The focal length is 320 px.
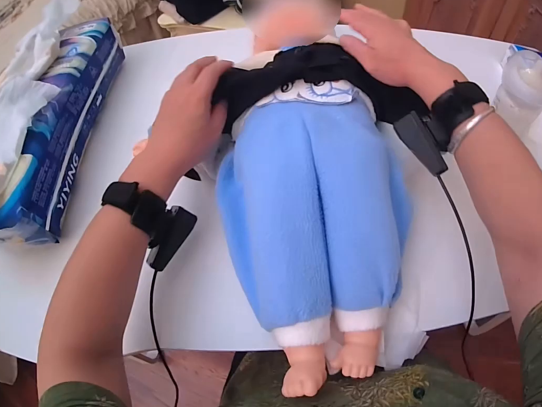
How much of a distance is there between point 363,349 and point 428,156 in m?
0.20

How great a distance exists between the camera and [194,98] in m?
0.31

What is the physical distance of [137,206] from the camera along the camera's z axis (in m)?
0.27

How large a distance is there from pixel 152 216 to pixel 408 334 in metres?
0.28

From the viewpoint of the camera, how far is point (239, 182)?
33.5 cm

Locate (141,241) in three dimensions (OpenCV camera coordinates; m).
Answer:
(-0.121, 0.035, 0.281)

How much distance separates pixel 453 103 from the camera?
0.25 metres

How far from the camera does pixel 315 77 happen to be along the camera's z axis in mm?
327

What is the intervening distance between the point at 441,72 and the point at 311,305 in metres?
0.26

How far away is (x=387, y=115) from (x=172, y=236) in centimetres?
28.3

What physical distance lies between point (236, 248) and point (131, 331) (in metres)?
0.15

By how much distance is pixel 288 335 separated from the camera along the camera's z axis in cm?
25.3

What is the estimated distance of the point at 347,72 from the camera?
33.6cm

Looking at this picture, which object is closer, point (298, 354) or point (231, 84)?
point (298, 354)

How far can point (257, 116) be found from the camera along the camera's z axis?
1.098ft

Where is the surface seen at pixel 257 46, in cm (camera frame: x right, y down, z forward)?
(-2.5, -22.0, 41.9)

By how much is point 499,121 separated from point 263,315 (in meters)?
0.28

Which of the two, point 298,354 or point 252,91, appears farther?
point 252,91

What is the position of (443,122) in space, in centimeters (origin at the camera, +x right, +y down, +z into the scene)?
(16.1, -7.6, 26.7)

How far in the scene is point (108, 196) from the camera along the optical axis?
0.27m
